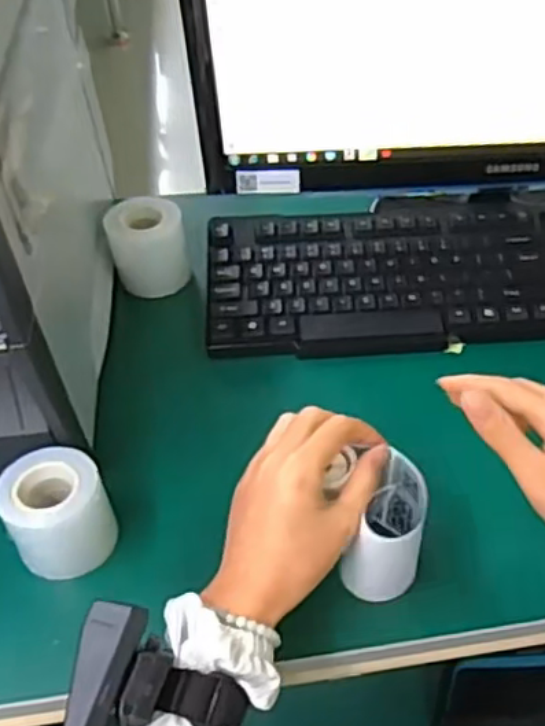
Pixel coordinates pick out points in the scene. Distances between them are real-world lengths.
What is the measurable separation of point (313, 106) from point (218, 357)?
21.1 cm

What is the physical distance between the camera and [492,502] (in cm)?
51.4

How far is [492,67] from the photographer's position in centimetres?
60.2

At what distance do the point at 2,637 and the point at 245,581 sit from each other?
0.31 m

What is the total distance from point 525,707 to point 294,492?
640 millimetres

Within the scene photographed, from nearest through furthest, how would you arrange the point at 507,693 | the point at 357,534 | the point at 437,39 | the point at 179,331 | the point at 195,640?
the point at 195,640, the point at 357,534, the point at 437,39, the point at 179,331, the point at 507,693

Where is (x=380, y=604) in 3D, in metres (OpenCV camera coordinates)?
(0.069, 0.154, 0.482)

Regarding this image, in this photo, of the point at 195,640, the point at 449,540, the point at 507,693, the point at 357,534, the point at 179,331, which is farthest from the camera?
the point at 507,693

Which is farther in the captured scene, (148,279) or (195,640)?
(148,279)

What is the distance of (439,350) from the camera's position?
636 mm

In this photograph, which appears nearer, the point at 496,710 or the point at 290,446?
the point at 290,446

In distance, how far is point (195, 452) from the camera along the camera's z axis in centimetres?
58.4

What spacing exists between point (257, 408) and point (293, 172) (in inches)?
7.72

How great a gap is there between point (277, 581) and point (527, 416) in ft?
0.54

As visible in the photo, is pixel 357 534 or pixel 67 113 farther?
pixel 67 113

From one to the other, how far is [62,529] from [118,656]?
13.0cm

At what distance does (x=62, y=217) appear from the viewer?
618mm

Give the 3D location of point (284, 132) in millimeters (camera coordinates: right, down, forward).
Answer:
(13, -180, 634)

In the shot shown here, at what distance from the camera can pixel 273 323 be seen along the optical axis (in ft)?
2.10

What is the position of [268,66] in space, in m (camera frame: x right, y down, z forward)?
(0.001, -0.218, 0.602)

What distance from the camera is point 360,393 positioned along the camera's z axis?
0.61 meters

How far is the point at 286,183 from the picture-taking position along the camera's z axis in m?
0.66

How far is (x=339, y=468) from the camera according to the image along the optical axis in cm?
47.2
